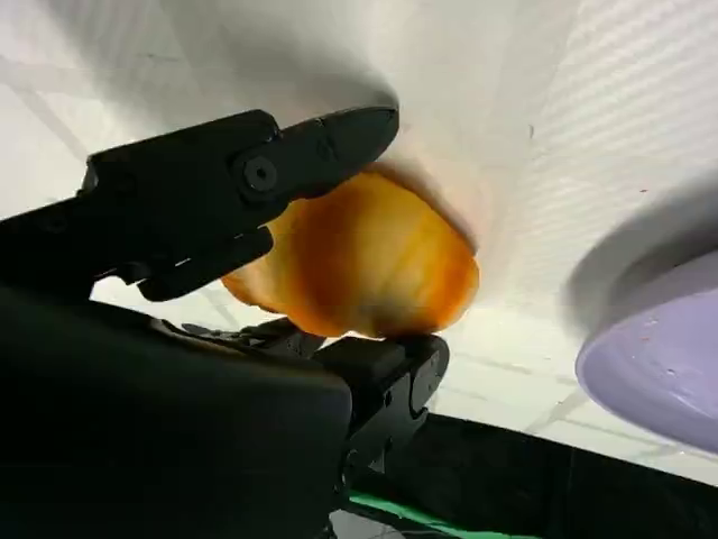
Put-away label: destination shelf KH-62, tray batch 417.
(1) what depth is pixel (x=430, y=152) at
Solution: 130 millimeters.
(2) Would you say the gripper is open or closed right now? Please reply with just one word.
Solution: Open
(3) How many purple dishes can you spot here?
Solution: There is one purple dish.
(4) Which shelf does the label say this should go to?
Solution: It should go to shelf KH-62.
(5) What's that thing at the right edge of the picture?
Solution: Part of a light purple dish
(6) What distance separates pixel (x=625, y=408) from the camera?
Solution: I'd estimate 200 millimeters.
